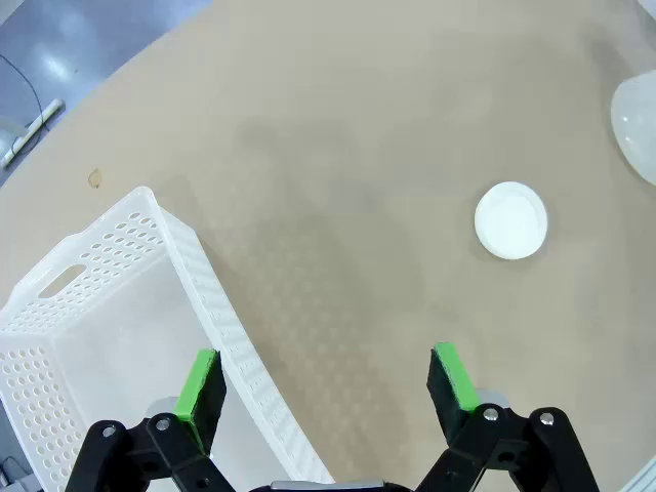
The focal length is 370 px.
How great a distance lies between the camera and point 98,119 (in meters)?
0.292

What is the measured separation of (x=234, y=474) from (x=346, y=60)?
13.13 inches

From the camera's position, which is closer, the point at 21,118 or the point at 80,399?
the point at 80,399

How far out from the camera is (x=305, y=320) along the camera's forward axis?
249mm

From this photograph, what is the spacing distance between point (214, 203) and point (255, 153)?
0.048 metres

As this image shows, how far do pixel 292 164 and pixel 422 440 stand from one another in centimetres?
21.8

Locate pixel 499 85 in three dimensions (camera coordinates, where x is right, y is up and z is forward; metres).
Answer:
(0.139, 0.135, 0.256)

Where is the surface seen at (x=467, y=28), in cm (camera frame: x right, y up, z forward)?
(12.3, 19.6, 26.6)

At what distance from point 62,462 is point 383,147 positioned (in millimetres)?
356

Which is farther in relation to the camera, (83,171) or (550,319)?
(83,171)

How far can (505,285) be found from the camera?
0.237 metres

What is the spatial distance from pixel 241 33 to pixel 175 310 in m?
0.243

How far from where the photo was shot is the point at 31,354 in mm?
231

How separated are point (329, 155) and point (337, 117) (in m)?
0.032

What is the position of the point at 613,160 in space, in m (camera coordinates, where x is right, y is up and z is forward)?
(0.241, 0.078, 0.238)

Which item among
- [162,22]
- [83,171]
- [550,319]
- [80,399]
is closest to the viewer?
[550,319]

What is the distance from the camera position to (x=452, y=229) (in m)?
0.246

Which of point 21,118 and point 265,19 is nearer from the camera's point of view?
point 265,19

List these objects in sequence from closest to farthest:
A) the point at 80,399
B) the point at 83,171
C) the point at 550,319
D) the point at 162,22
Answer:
the point at 550,319
the point at 80,399
the point at 83,171
the point at 162,22

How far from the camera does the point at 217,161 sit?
0.887 ft

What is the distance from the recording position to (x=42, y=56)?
133.2 centimetres

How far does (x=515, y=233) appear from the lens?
23.4cm

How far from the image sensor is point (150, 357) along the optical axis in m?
0.254
